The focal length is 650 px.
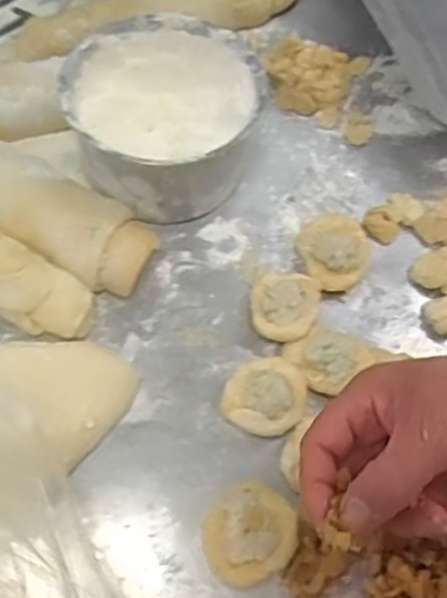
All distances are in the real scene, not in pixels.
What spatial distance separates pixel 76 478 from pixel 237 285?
0.611 feet

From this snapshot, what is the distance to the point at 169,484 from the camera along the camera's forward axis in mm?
443

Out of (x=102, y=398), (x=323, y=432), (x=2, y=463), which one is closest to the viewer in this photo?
(x=2, y=463)

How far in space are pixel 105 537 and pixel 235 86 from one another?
1.114 ft

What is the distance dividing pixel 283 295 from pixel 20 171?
0.22 meters

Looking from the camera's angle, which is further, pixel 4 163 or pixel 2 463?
pixel 4 163

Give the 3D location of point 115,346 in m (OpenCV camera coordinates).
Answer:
(-0.080, 0.035, 0.477)

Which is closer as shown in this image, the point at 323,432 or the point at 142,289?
the point at 323,432

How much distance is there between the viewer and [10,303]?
17.82 inches

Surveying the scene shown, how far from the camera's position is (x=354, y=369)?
460mm

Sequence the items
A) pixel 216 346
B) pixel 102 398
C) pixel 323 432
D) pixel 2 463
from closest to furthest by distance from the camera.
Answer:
pixel 2 463 → pixel 323 432 → pixel 102 398 → pixel 216 346

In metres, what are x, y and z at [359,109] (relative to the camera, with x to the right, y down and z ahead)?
(0.128, -0.180, 0.611)

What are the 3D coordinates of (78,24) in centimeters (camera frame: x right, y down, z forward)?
(-13.8, -25.9, 59.5)

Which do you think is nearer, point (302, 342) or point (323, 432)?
point (323, 432)

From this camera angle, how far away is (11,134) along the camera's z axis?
0.54 m

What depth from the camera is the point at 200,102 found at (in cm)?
52.0

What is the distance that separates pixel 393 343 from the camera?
502 mm

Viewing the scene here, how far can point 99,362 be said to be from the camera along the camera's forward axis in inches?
17.48

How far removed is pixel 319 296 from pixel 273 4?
319 millimetres

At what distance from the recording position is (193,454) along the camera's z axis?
0.45 metres

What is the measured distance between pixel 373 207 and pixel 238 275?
0.450 feet

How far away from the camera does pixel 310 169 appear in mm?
574

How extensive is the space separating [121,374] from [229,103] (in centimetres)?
22.5
